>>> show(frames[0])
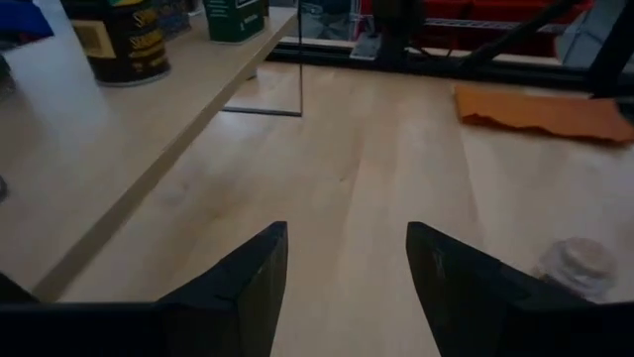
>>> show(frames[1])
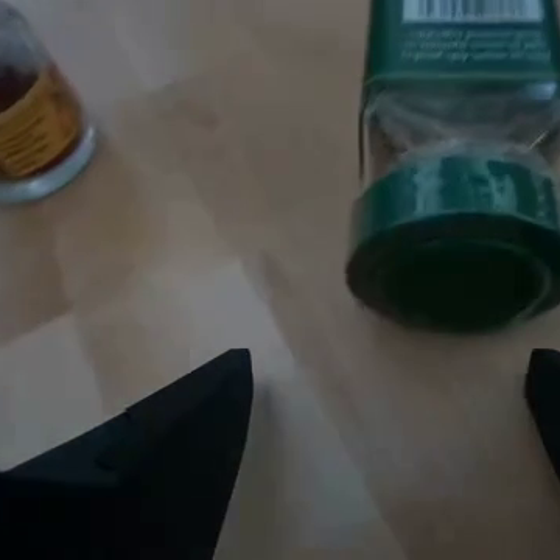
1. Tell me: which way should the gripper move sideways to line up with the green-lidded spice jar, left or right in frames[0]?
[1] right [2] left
[2]
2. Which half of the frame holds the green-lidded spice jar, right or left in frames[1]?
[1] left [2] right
[2]
